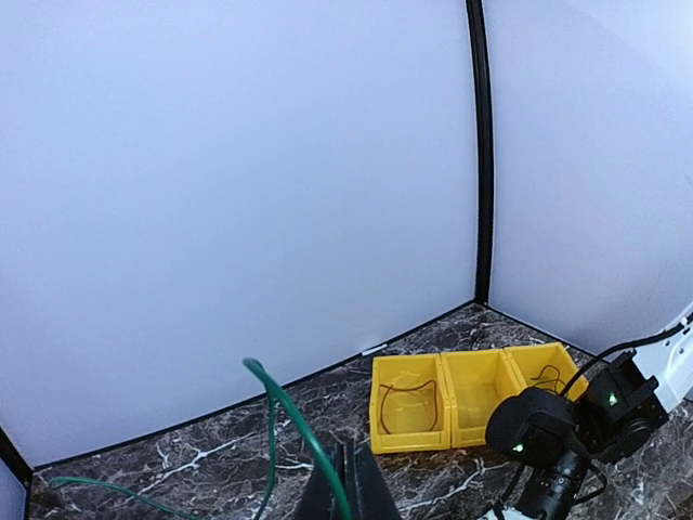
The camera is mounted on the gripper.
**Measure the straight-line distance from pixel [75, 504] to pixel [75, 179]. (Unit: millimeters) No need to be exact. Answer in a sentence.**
From pixel [75, 504] to pixel [75, 179] it is 526 mm.

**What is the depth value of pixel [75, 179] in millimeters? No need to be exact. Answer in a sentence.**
The distance between the lens and pixel [75, 179] is 451 mm.

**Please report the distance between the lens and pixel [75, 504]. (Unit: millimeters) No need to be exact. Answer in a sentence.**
Pixel [75, 504] sits 414 mm from the camera.

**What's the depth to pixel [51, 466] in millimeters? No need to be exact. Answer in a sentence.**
The distance between the lens and pixel [51, 466] is 482 mm.

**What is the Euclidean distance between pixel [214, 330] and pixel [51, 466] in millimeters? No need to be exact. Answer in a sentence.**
A string stretched from pixel [214, 330] to pixel [51, 466] would measure 444 mm.

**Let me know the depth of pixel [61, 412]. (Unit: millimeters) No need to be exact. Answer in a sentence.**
Relative to the camera, pixel [61, 412] sits at a depth of 506 mm.

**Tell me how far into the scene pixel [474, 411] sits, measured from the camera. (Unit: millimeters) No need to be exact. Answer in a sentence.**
The range from the camera to pixel [474, 411] is 581 mm.

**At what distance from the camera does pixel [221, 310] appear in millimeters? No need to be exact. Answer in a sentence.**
The distance from the camera to pixel [221, 310] is 631 mm.

